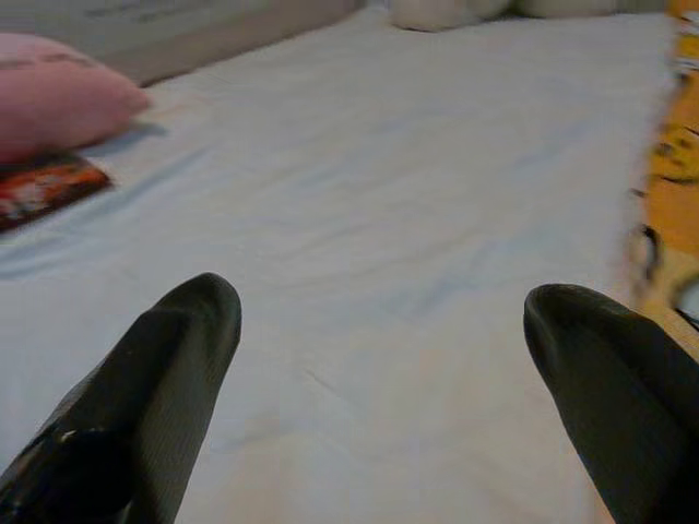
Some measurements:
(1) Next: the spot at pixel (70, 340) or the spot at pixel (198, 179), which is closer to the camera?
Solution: the spot at pixel (70, 340)
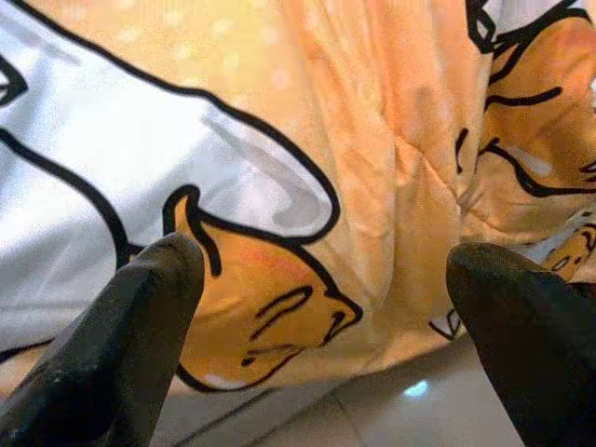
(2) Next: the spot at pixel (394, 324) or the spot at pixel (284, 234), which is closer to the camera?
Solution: the spot at pixel (284, 234)
